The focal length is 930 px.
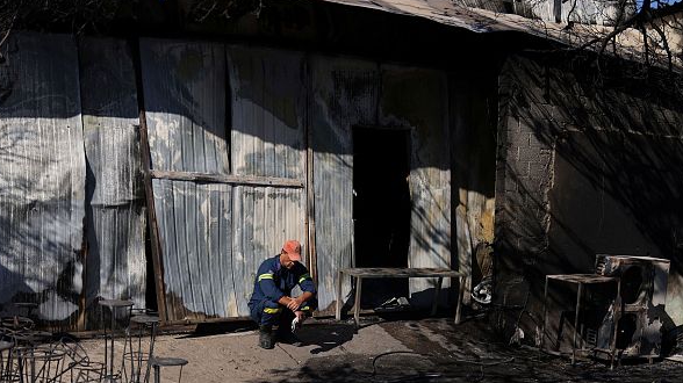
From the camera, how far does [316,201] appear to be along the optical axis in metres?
10.4

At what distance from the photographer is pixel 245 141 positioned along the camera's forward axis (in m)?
9.94

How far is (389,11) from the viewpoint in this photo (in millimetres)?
9526

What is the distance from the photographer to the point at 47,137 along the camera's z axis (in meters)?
8.89

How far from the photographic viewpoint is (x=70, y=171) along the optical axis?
895 centimetres

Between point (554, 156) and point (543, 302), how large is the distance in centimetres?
167

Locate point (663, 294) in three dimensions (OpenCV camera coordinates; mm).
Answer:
(3562, 1136, 10361)

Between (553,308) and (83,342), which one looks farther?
(553,308)

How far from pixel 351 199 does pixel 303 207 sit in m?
0.65

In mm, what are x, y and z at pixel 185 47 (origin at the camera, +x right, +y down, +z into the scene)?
(-1626, -1505, 9645)

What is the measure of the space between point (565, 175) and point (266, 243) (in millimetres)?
3539

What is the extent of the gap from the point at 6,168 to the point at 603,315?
21.3ft

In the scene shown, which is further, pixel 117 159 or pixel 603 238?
pixel 603 238

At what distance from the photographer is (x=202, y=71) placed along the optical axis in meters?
9.74

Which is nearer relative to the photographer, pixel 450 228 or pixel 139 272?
pixel 139 272

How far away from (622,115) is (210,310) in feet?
18.0

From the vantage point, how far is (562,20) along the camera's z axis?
12.9 metres

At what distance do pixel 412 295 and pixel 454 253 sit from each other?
808mm

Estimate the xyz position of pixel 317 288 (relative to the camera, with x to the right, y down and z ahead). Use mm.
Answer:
(-265, 1076, 10318)

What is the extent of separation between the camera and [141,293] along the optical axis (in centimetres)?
930

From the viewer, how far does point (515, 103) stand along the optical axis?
10.5 m
